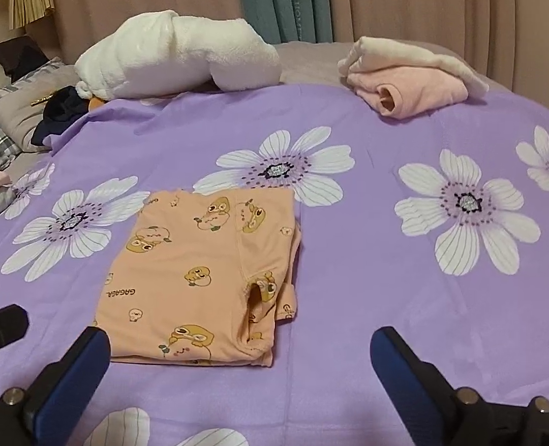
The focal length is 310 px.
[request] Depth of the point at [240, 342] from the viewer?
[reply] 8.7 inches.
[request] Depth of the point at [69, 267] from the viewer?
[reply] 13.2 inches.
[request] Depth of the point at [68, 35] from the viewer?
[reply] 46.2 inches.
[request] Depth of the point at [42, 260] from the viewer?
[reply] 13.8 inches.
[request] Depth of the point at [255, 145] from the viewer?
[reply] 21.5 inches.
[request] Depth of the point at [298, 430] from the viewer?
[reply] 7.2 inches.
